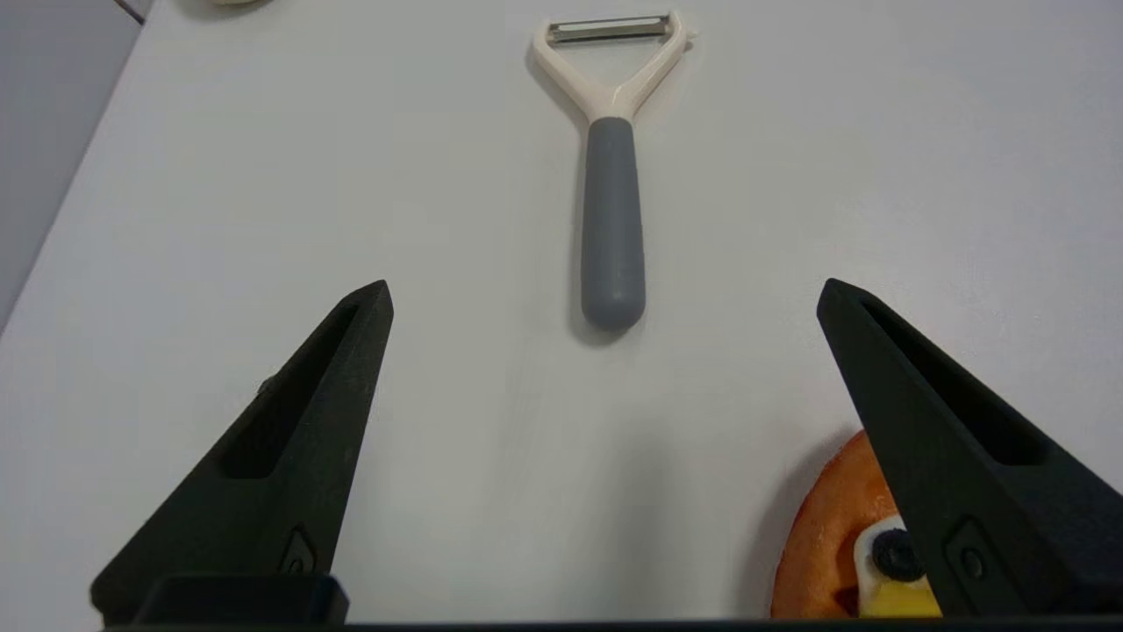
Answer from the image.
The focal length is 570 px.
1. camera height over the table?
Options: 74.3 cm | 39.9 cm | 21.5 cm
21.5 cm
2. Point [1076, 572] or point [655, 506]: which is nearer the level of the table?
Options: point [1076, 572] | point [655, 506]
point [655, 506]
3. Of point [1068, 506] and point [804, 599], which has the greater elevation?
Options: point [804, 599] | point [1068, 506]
point [1068, 506]
